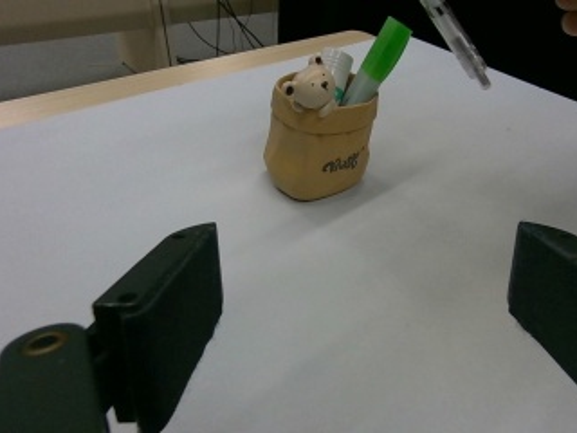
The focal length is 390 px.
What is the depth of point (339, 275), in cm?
25.5
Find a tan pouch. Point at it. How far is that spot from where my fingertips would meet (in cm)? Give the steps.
Where the fingertips would meet: at (368, 242), depth ≈ 11.4 cm
Tan pouch: at (318, 147), depth ≈ 27.4 cm
Forward = object depth - fingertip depth = 27.4 - 11.4 = 16.0 cm
Right of the fingertips ≈ -2.1 cm
Down from the fingertips ≈ -5.6 cm
Straight-line distance = √(forward² + right² + down²) = √(16.0² + (-2.1)² + (-5.6)²) = 17.1 cm
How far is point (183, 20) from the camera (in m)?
1.559
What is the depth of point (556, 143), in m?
0.426
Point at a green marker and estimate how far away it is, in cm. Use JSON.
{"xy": [392, 40], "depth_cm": 27.3}
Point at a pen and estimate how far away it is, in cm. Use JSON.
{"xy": [466, 47], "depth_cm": 22.8}
